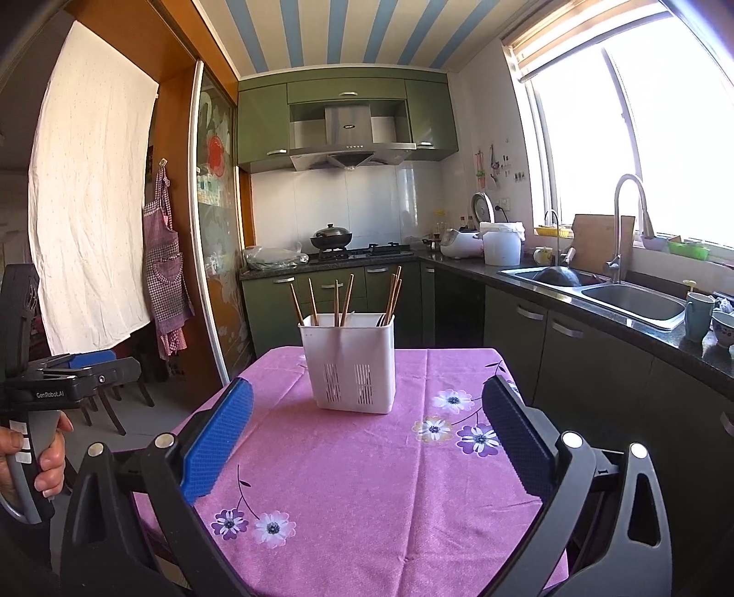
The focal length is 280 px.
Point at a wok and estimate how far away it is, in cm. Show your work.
Location: (331, 239)
Edge pixels: (310, 241), (351, 234)
Apparent size = √((351 − 310)² + (241 − 234)²) = 42 px
True size ≈ 31.0 cm
Distance from the camera = focal length × true size ÷ apparent size = 280 × 31.0 ÷ 42 = 206.7 cm
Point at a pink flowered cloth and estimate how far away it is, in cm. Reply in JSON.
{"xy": [367, 482], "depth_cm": 29.7}
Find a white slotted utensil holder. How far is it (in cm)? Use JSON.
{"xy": [349, 363], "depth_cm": 42.2}
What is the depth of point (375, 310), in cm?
202.8
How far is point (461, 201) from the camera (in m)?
2.108
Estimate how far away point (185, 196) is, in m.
1.163
